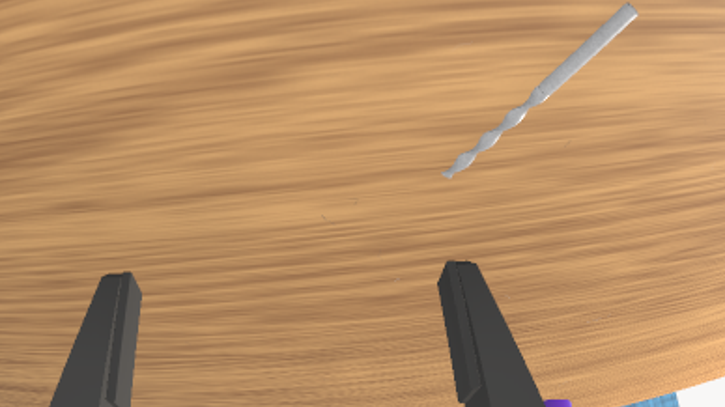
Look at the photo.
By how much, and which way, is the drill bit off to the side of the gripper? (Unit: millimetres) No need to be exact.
Right 49 mm
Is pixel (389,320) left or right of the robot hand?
Right
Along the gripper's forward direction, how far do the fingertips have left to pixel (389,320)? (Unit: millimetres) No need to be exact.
13 mm
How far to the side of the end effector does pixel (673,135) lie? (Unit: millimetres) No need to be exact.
Right 92 mm
